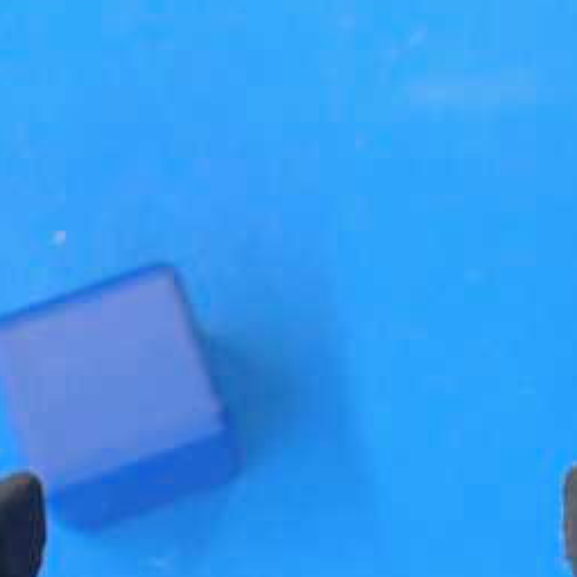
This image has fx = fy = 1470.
The block at pixel [112, 394] has a width of 0.039 metres.
Along the camera's viewing axis, the block at pixel [112, 394] is 0.277 metres out.
